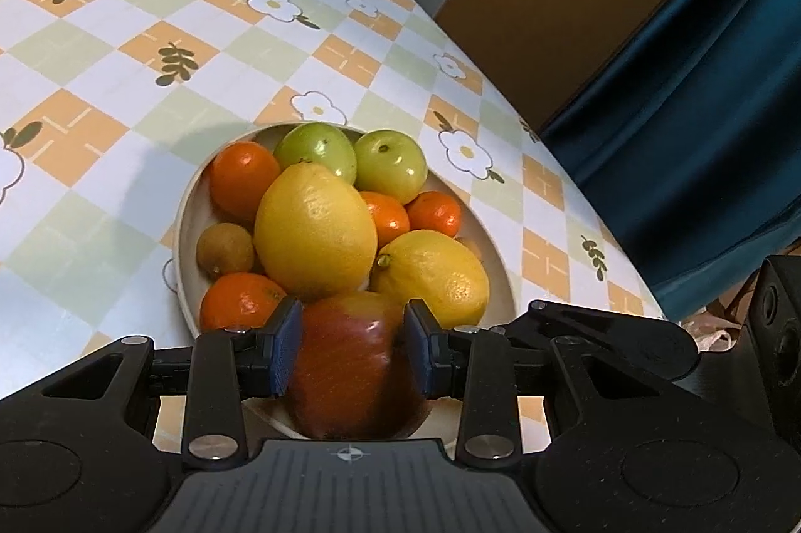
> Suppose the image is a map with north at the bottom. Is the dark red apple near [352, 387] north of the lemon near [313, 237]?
yes
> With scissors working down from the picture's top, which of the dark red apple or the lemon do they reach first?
the lemon
